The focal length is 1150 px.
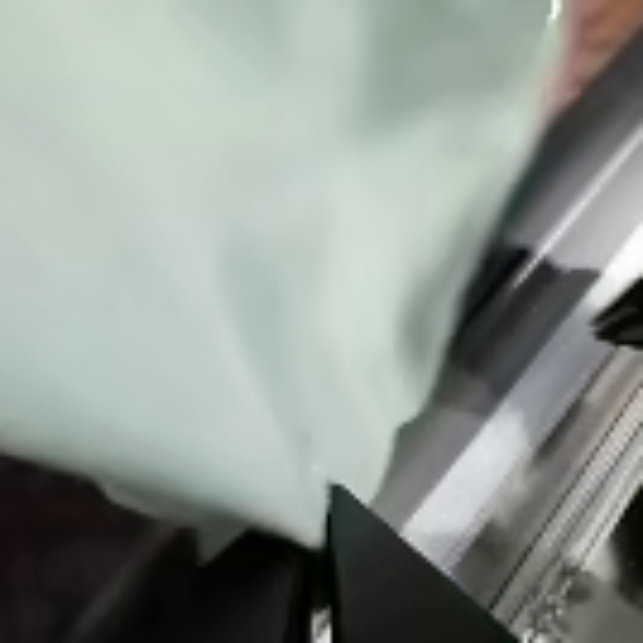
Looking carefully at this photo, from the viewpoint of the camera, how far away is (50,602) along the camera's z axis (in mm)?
319

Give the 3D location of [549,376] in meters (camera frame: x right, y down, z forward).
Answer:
(0.097, 0.024, 0.493)

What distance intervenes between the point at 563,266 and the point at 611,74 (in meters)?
0.081

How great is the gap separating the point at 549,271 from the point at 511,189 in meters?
0.057

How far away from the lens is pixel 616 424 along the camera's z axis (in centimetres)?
55.5

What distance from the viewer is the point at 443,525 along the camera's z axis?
0.454 metres

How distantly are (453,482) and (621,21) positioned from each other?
199 millimetres

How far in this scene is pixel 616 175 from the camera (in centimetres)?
50.1

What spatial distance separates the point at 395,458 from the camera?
1.392 feet

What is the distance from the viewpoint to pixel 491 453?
0.470m

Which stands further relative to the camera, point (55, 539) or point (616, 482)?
point (616, 482)

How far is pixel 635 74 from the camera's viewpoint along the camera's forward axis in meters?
0.494

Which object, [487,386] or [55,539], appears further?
[487,386]

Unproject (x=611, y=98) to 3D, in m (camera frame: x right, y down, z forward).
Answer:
(0.121, -0.093, 0.483)

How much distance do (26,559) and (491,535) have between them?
9.35 inches

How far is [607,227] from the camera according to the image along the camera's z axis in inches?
19.85

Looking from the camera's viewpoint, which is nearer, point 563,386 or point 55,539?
point 55,539

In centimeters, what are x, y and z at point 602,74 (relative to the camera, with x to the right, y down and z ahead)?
(11.4, -10.1, 47.2)

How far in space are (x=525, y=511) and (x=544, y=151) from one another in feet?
0.526

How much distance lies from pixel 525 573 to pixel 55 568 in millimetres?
258

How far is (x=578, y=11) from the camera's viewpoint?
1.460 ft
